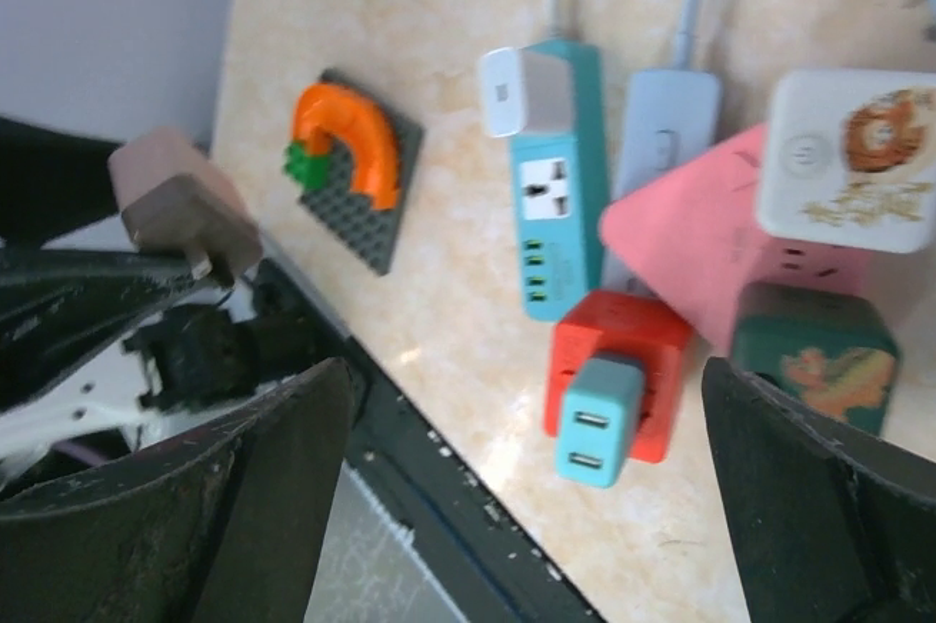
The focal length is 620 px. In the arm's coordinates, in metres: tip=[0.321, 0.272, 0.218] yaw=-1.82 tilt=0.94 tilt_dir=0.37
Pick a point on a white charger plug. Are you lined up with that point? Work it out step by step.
White charger plug: pixel (525, 79)
Going straight down, the gripper lands at: (743, 295)
Gap right in the picture: about -0.111 m
Gap up in the picture: about 0.097 m
Picture right, in the arm's axes = (cos(yaw), sin(yaw)) = (cos(-1.82), sin(-1.82)) = (-0.247, -0.969)
Picture up, in the arm's axes = (-sin(yaw), cos(yaw)) = (0.969, -0.247)
Move = gap right * picture right + gap up * picture up = -0.111 * (-0.247, -0.969) + 0.097 * (0.969, -0.247) = (0.121, 0.084) m
Target = tip + move = (0.321, 0.272) + (0.121, 0.084) = (0.442, 0.356) m
Length of the move = sqrt(0.121^2 + 0.084^2) = 0.147 m
Lined up (within 0.02 m)? 0.147 >= 0.02, so no
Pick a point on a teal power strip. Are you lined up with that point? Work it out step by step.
Teal power strip: pixel (559, 162)
Going straight down, the gripper lands at: (743, 295)
Gap right in the picture: about -0.120 m
Gap up in the picture: about 0.058 m
Picture right, in the arm's axes = (cos(yaw), sin(yaw)) = (cos(-1.82), sin(-1.82)) = (-0.247, -0.969)
Picture up, in the arm's axes = (-sin(yaw), cos(yaw)) = (0.969, -0.247)
Move = gap right * picture right + gap up * picture up = -0.120 * (-0.247, -0.969) + 0.058 * (0.969, -0.247) = (0.086, 0.102) m
Target = tip + move = (0.321, 0.272) + (0.086, 0.102) = (0.407, 0.374) m
Length of the move = sqrt(0.086^2 + 0.102^2) = 0.133 m
Lined up (within 0.02 m)? 0.133 >= 0.02, so no
